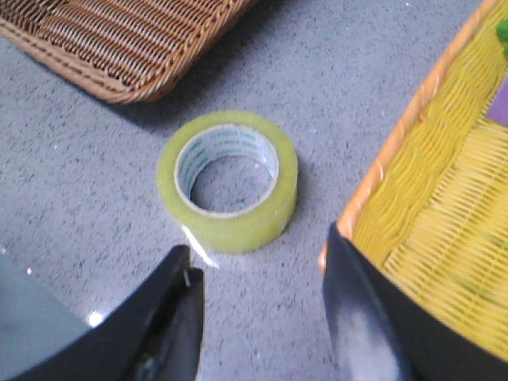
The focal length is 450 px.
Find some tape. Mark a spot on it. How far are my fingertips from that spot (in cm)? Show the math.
Where the fingertips would meet: pixel (263, 274), depth ≈ 11.7 cm
Tape: pixel (215, 135), depth ≈ 37.4 cm
Forward = object depth - fingertip depth = 37.4 - 11.7 = 25.7 cm
Right of the fingertips ≈ -3.4 cm
Down from the fingertips ≈ -4.6 cm
Straight-line distance = sqrt(forward^2 + right^2 + down^2) = sqrt(25.7^2 + (-3.4)^2 + (-4.6)^2) = 26.3 cm
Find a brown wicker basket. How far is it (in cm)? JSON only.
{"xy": [118, 16], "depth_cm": 48.7}
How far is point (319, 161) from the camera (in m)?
0.40
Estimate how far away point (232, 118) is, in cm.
37.0
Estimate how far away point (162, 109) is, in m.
0.44
